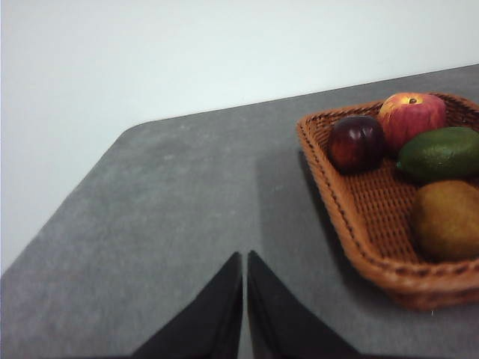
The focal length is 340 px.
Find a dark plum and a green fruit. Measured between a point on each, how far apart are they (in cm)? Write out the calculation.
Dark plum: pixel (355, 142), depth ≈ 35.8 cm
Green fruit: pixel (440, 152), depth ≈ 31.6 cm
Difference in the image plane ≈ 6.6 cm
Depth difference = 35.8 - 31.6 = 4.2 cm
Distance = sqrt(difference in the image plane^2 + depth difference^2) = sqrt(6.6^2 + 4.2^2) = 7.8 cm
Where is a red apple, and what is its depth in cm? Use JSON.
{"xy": [412, 117], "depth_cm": 35.7}
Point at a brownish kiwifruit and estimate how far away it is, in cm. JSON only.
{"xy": [447, 218], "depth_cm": 24.3}
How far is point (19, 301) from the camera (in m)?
0.319
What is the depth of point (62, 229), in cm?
41.4
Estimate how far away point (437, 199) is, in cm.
25.9
